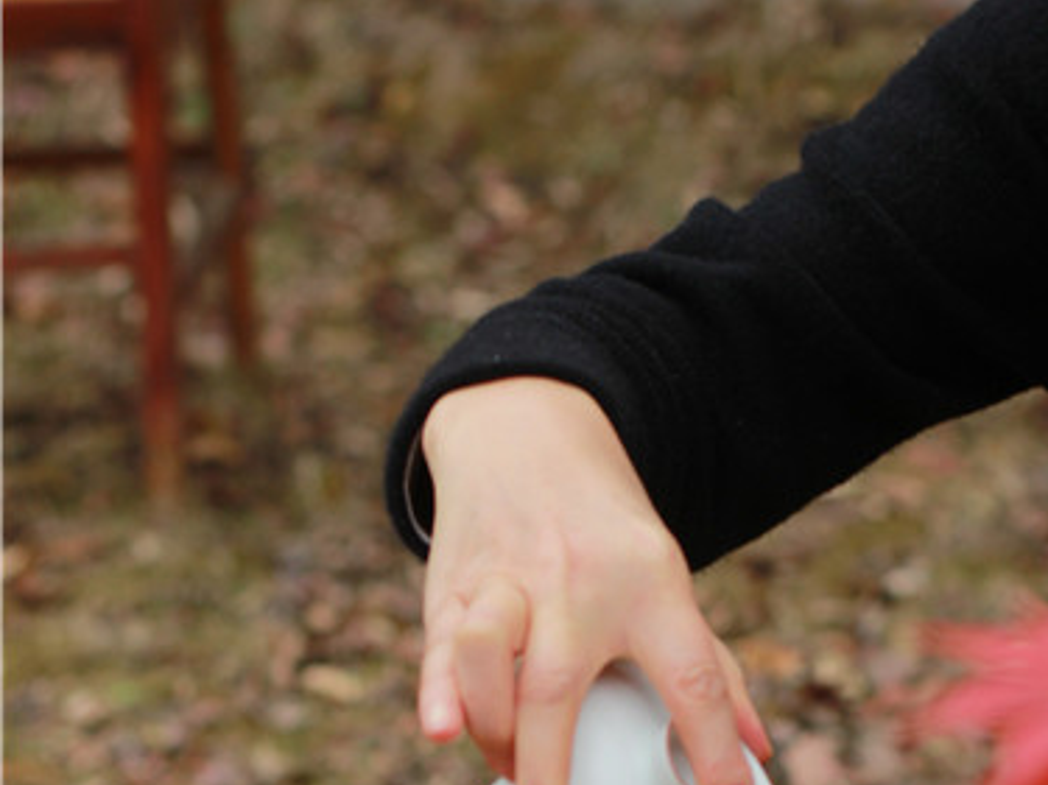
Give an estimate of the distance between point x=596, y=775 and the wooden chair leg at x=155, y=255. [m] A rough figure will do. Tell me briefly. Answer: Approximately 2.3 meters.
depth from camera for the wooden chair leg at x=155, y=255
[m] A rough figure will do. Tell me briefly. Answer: 3.2 meters from the camera.
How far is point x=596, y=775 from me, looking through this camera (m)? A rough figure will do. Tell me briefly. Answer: The camera is 1.0 meters from point x=596, y=775.
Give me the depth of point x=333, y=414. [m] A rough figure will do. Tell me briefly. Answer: Roughly 3.5 meters from the viewpoint.
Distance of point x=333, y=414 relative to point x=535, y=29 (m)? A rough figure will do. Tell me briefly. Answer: My estimate is 0.7 meters.
